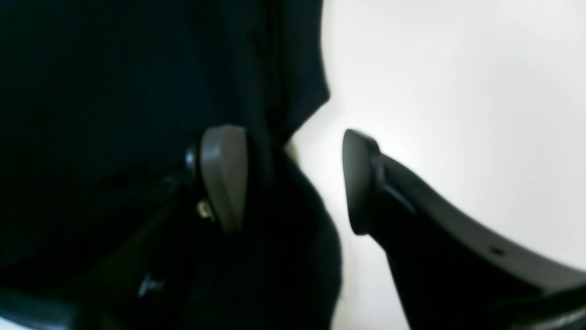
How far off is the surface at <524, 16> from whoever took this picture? 176 mm
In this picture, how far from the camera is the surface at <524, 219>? 185 mm
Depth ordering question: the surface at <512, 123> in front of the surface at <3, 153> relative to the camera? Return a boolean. False
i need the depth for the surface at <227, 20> 127 mm
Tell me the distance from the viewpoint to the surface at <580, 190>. 191 mm
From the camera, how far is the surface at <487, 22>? 172 mm
